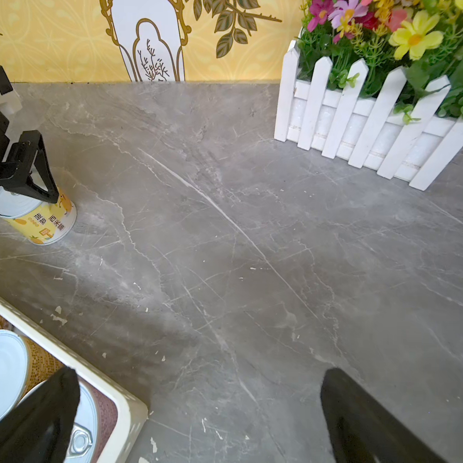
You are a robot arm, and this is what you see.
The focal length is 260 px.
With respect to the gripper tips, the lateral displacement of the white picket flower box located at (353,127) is 19.2 cm to the right.
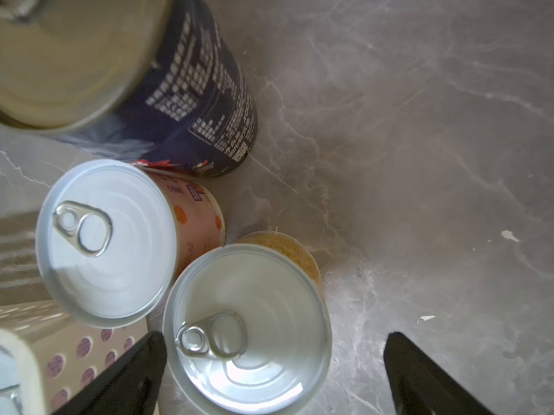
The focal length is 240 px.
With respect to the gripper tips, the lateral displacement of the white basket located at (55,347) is 9.7 cm to the left.
